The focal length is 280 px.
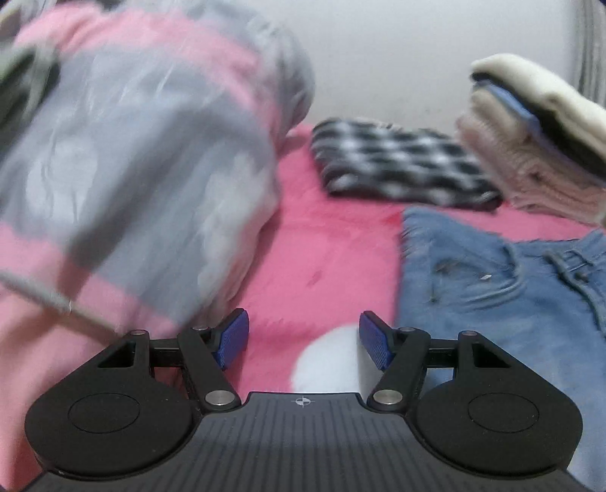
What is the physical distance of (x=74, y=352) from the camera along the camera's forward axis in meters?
0.082

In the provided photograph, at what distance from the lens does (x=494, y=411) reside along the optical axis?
0.152 feet

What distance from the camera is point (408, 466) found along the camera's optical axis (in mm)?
38

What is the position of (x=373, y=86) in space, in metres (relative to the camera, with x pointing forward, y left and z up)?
(0.910, -0.258, 0.607)

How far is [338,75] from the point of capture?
0.900 m

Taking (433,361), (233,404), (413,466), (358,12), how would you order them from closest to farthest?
(413,466) → (233,404) → (433,361) → (358,12)

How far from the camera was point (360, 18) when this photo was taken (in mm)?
769

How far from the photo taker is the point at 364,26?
2.569ft

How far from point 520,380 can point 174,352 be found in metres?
0.106

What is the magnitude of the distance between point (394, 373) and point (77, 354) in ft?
0.391

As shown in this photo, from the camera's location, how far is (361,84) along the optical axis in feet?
2.987

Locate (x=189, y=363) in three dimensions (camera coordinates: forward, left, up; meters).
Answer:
(0.073, 0.033, -0.033)

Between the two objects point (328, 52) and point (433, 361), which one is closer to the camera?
point (433, 361)

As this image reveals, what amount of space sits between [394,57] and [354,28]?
182 millimetres

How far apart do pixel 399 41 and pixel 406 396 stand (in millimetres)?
1142

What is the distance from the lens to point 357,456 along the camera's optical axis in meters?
0.042

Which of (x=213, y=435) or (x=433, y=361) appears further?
(x=433, y=361)
